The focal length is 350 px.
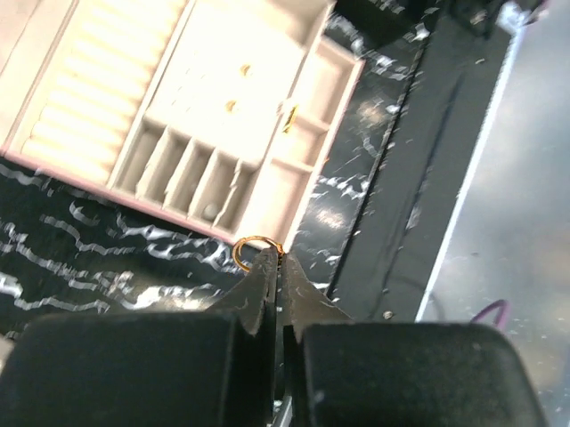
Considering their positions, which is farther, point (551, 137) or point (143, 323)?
point (551, 137)

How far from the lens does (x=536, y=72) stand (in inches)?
19.40

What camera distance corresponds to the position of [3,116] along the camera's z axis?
22.8 centimetres

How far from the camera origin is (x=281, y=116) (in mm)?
287

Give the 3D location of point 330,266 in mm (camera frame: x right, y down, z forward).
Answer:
(51, 57, 395)

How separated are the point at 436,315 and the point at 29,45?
0.483 m

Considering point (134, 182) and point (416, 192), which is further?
point (416, 192)

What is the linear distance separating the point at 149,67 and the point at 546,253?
56.8cm

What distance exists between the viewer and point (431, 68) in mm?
431

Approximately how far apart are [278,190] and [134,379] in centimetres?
33.3

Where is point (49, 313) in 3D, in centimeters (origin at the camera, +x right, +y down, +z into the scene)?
(-21.3, 8.7, 30.8)

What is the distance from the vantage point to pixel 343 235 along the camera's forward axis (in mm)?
400

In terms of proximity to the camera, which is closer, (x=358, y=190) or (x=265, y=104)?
(x=265, y=104)

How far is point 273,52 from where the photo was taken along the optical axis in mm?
290

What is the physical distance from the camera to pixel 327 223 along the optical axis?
39.3 cm

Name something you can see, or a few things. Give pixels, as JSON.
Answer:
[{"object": "ring rolls", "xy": [98, 98]}, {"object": "small gold ring", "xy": [254, 237]}]

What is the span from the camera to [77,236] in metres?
0.314

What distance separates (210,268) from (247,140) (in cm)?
14.2
